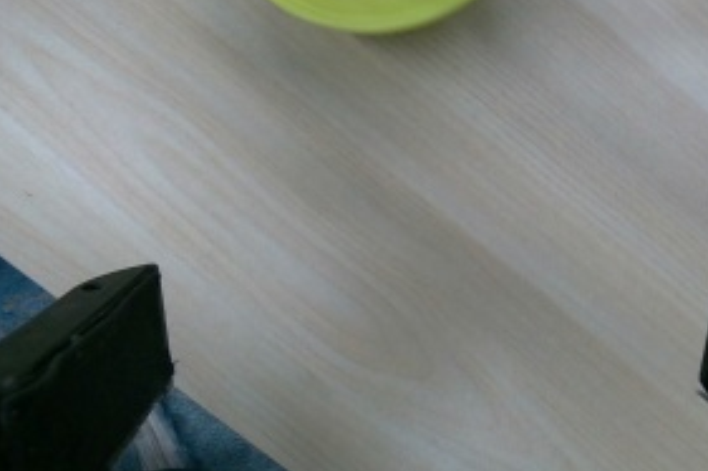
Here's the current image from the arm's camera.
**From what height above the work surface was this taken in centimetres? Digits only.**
18.5

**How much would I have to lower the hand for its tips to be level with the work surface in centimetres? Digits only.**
7.5

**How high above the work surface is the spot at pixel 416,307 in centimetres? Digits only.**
0.0

